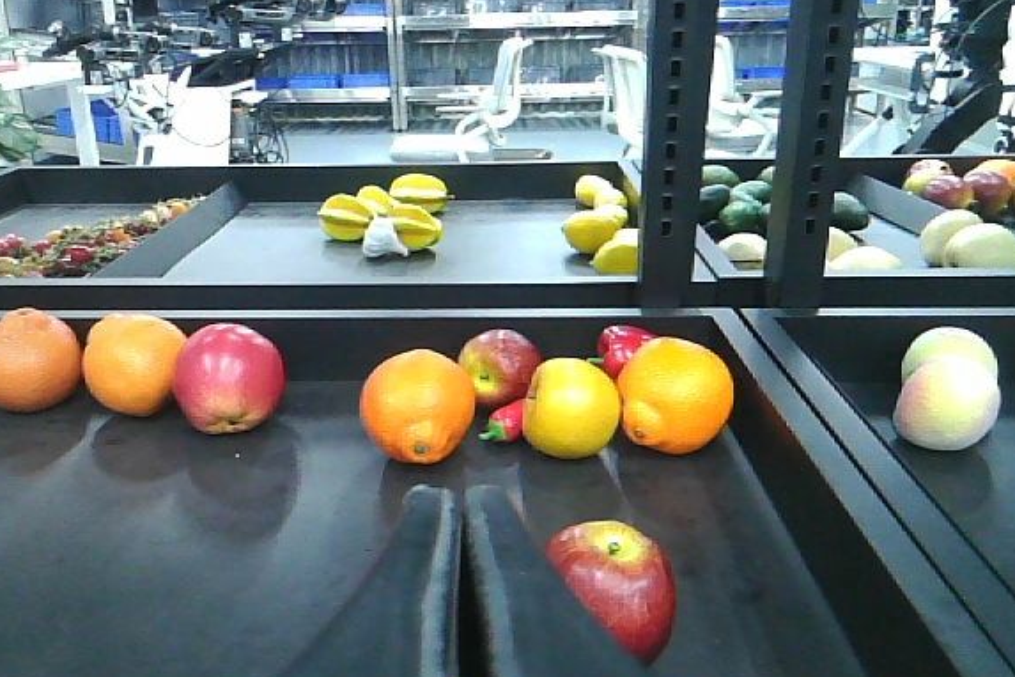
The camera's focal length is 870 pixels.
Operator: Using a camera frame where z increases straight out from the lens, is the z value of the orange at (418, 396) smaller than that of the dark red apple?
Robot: No
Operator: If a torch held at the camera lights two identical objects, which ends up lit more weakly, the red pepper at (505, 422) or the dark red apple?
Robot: The red pepper
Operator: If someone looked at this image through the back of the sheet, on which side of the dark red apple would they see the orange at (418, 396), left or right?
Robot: Right
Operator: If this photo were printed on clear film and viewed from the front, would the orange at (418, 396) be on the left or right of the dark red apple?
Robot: Left
